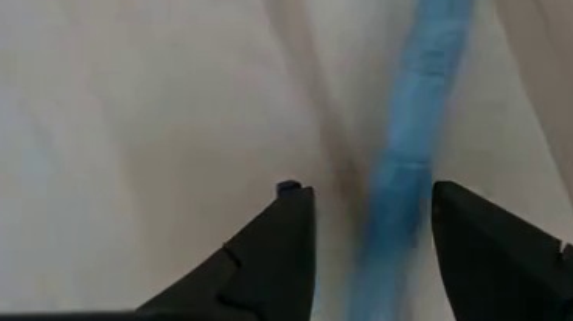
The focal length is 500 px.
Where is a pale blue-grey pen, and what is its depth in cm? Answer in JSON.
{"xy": [421, 92], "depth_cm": 11.4}
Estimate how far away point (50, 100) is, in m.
0.12
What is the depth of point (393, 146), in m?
0.12
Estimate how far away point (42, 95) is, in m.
0.12
